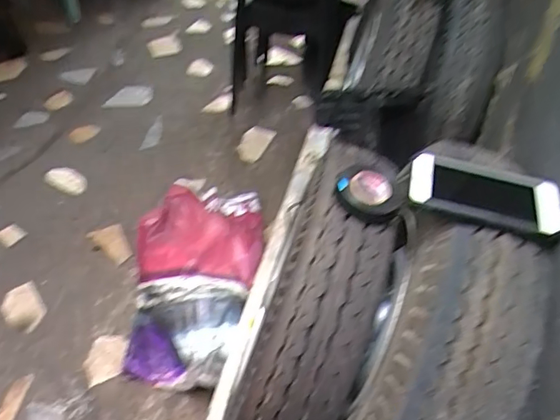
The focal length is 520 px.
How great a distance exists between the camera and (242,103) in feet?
7.405

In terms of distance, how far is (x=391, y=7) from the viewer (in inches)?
38.94

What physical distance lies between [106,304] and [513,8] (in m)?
1.287

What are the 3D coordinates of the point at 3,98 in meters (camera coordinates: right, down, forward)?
(-1.236, -0.497, 2.327)

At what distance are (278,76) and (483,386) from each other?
2.133 m

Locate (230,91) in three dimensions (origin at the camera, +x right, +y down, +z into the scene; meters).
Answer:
(-0.217, -0.517, 2.274)

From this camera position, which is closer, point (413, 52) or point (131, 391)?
point (413, 52)

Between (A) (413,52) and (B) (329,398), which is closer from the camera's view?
(B) (329,398)

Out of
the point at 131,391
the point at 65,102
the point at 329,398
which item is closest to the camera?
the point at 329,398

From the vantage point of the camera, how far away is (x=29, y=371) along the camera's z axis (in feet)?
4.634

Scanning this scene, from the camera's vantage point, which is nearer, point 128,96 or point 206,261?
point 206,261

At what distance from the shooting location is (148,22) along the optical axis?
2719mm

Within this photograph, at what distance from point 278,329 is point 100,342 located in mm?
1083

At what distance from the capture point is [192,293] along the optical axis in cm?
138.2

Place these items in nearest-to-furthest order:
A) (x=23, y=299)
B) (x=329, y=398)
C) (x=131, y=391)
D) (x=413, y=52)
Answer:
(x=329, y=398) → (x=413, y=52) → (x=131, y=391) → (x=23, y=299)

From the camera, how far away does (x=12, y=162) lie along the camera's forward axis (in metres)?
2.022

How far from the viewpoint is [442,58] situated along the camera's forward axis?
94.6cm

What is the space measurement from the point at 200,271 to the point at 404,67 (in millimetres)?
805

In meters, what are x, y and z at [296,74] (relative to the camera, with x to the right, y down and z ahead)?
(0.078, -0.661, 2.536)

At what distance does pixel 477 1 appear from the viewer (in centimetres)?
94.7

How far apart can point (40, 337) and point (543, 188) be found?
4.600 feet

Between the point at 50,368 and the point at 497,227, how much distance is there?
1.316 metres

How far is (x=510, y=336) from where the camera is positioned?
441 mm
